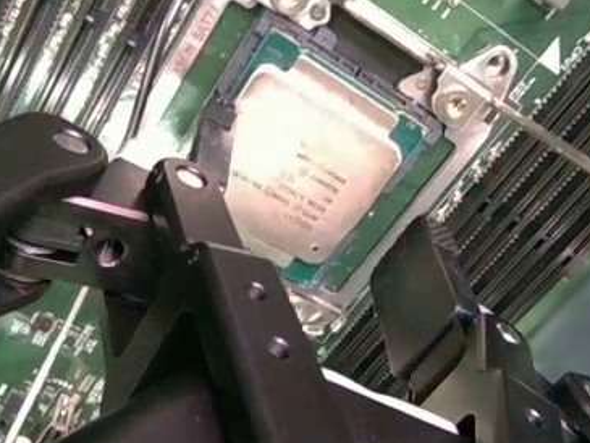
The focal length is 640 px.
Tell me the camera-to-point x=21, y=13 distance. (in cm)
13.8 cm
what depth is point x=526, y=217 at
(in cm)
16.9 cm
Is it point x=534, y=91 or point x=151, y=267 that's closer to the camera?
Point x=151, y=267
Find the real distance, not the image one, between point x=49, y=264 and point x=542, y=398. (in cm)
8.1 cm
